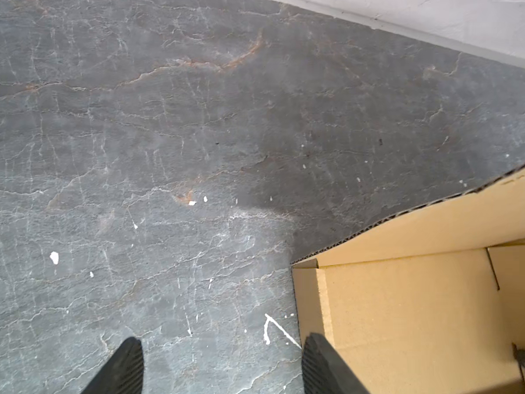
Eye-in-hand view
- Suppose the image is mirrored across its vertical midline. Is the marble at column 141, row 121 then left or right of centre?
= right
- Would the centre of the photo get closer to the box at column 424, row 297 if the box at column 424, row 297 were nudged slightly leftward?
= yes
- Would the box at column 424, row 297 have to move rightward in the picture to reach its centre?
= no
